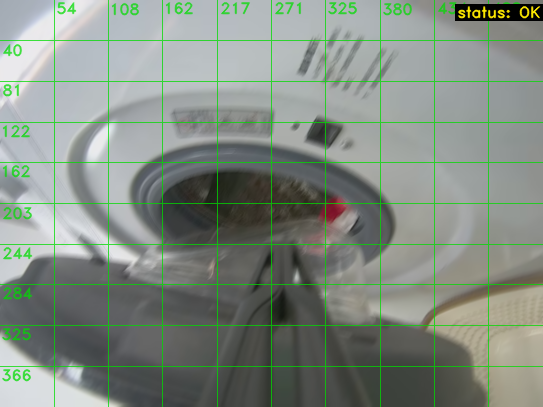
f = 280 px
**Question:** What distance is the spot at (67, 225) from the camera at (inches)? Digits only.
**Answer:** 16.0

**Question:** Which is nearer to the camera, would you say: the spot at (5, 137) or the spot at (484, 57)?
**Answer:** spot at (484, 57)

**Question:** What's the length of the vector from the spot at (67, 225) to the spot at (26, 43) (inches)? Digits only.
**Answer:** 12.3

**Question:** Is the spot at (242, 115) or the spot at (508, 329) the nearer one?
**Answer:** spot at (242, 115)

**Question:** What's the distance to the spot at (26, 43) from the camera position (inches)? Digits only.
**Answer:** 6.7

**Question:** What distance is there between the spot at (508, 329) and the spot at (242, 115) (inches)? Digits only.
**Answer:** 22.4

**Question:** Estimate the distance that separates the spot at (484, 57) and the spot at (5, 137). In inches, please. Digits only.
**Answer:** 14.5

